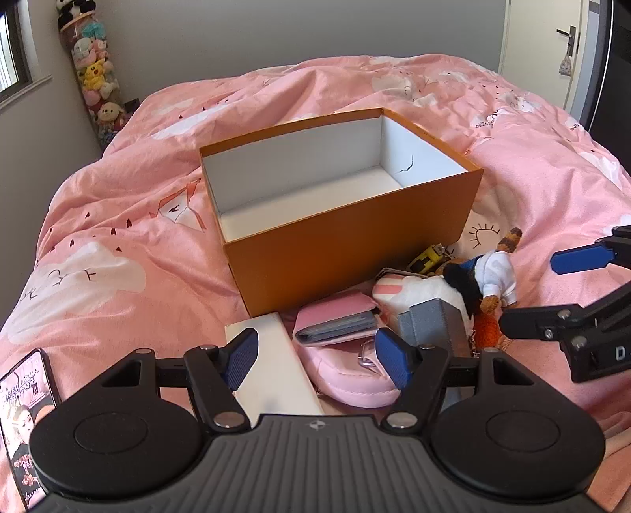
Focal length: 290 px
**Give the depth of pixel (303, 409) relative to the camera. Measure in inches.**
Approx. 7.5 in.

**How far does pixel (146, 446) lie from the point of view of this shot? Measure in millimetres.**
Approx. 46 mm.

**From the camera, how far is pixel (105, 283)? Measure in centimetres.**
Approx. 25.5 cm.

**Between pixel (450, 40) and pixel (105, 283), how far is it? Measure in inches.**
Approx. 101.6 in.

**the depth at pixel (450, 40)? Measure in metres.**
Approx. 1.625 m.

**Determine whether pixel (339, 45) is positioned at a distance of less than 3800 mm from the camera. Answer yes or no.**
Yes.

